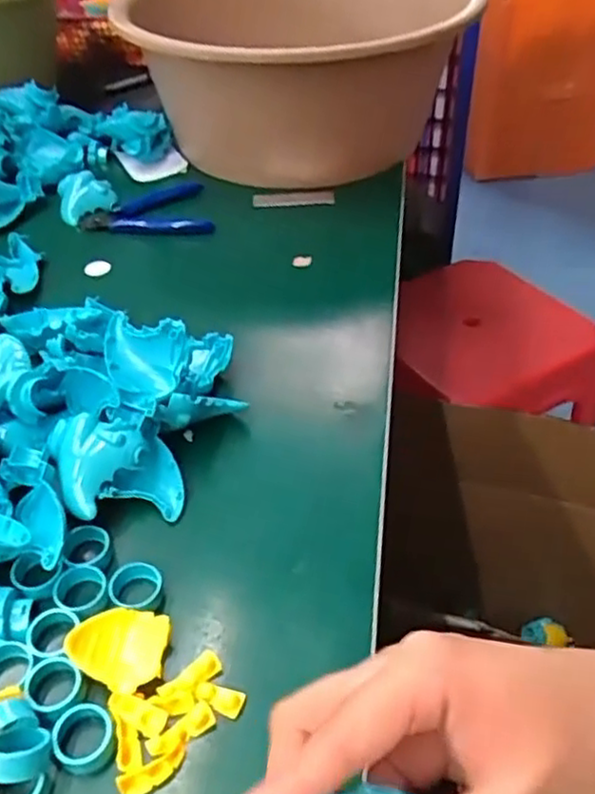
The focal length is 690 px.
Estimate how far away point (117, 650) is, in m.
0.313
